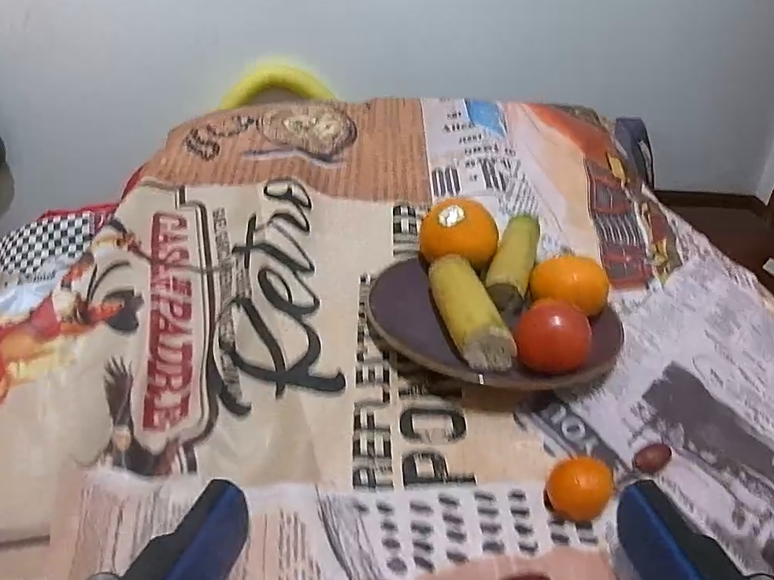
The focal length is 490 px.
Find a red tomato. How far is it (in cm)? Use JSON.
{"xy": [553, 331], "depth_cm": 29.5}
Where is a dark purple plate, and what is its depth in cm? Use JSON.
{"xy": [404, 317], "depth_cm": 35.2}
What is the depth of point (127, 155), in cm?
111.9
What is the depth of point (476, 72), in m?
1.27
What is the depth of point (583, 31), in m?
1.22
